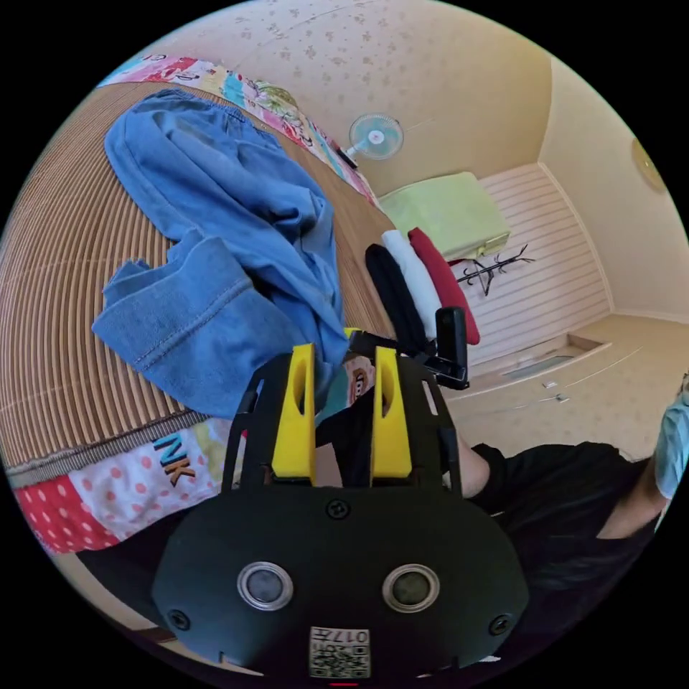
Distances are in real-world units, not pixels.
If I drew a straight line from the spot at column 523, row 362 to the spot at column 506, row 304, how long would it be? About 798 millimetres
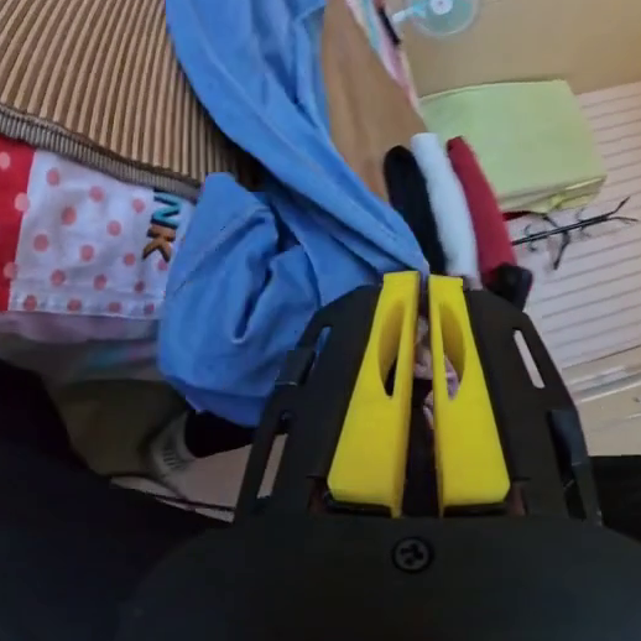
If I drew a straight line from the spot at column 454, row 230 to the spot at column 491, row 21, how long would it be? About 2135 millimetres
